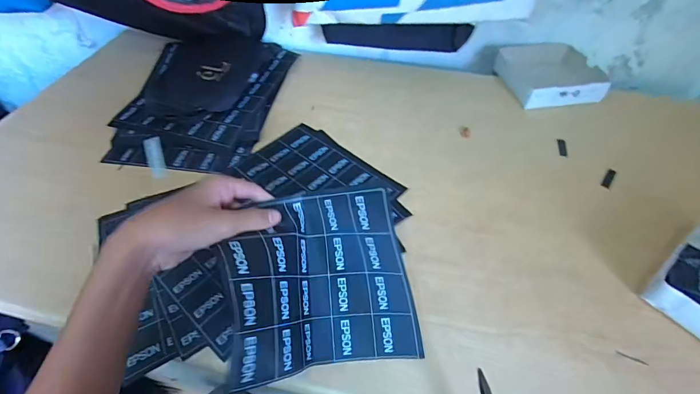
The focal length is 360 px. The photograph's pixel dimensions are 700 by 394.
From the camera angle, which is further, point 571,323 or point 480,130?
point 480,130

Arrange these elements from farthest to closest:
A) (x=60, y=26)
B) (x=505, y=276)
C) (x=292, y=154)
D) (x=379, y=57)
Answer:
1. (x=60, y=26)
2. (x=379, y=57)
3. (x=292, y=154)
4. (x=505, y=276)

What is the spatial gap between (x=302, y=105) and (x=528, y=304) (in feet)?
1.44

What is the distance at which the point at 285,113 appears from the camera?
23.22 inches

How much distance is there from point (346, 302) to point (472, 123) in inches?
14.28

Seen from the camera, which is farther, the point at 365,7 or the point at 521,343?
the point at 365,7

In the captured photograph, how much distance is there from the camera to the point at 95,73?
0.64 m

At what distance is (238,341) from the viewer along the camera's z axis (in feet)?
0.88

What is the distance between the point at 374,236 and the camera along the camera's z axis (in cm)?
33.5

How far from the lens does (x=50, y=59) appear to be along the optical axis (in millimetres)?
918

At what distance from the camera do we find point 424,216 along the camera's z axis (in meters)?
0.45

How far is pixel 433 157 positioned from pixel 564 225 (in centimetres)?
18.5

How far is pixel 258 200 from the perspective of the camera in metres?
0.36

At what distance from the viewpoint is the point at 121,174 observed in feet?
1.65

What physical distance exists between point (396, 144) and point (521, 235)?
21.5 centimetres

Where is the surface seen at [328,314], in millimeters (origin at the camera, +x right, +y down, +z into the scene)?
(-21, 115, 355)

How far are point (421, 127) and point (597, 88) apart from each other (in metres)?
0.30

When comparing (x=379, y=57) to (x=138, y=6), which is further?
(x=379, y=57)

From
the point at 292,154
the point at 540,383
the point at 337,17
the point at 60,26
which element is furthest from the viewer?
the point at 60,26

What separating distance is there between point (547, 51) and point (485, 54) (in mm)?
110

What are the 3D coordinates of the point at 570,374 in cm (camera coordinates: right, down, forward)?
(20.4, 16.4, 33.4)

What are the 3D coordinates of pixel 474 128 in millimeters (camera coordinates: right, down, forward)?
(194, -106, 562)

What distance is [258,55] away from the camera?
672 mm
